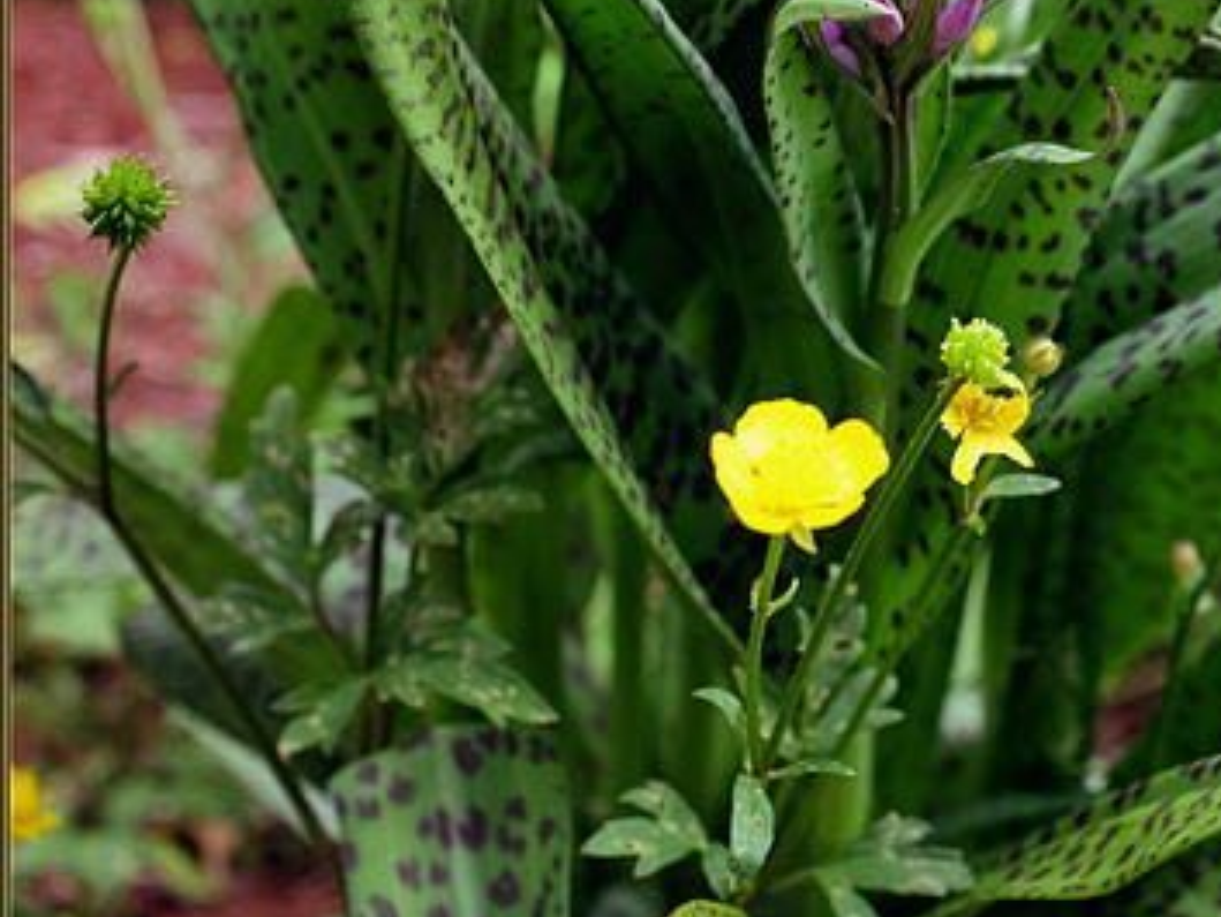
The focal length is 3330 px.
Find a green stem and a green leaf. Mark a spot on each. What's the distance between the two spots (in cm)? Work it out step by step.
Green stem: at (164, 586), depth ~ 46.5 cm
Green leaf: at (496, 164), depth ~ 42.6 cm
Offset across the image ~ 7.7 cm
Depth offset = 46.5 - 42.6 = 3.9 cm
Distance = sqrt(offset across the image**2 + depth offset**2) = sqrt(7.7**2 + 3.9**2) = 8.6 cm
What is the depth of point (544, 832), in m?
0.456
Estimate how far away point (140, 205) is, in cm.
41.1
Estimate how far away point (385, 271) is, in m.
0.467
